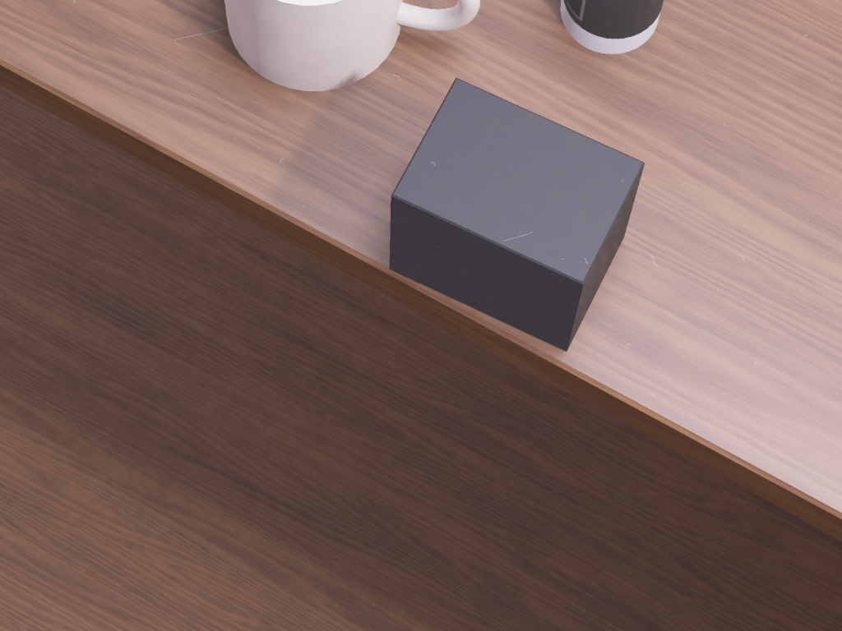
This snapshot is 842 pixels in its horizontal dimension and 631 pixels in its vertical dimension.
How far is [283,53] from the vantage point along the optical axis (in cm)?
97.8

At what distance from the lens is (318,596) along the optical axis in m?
1.633

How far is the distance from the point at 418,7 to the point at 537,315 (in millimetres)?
160

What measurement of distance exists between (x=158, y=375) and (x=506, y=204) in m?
0.832

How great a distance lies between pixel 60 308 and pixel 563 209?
880 millimetres

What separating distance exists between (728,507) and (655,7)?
742mm

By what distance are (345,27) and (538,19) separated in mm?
112

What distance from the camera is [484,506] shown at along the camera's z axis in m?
1.661

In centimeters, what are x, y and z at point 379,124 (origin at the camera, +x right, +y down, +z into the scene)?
(-1.9, -8.8, 100.3)

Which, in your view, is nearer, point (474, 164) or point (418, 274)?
point (474, 164)

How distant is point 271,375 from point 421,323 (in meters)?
0.125

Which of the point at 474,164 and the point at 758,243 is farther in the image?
the point at 758,243

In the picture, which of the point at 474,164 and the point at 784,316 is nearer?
the point at 474,164

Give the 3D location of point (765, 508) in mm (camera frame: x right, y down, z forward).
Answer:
(263, 147, 1665)

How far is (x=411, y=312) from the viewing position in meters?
1.715

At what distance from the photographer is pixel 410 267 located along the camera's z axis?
0.963m

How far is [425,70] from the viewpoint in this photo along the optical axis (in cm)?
101.3

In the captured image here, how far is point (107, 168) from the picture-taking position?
5.754 feet

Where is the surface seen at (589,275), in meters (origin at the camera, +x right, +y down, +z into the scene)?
(0.069, -0.016, 0.896)

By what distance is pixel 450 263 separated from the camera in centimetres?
93.7

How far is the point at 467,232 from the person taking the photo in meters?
0.897
